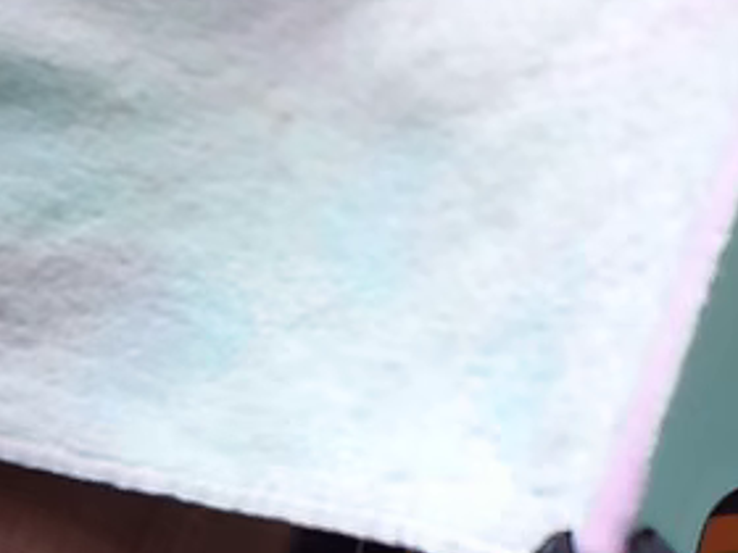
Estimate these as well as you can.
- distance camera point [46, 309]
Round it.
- It's roughly 22 cm from the lens.
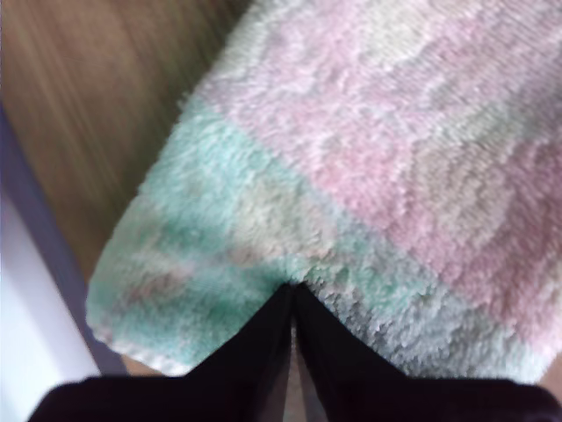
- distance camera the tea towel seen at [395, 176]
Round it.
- It's roughly 12 cm from the lens.
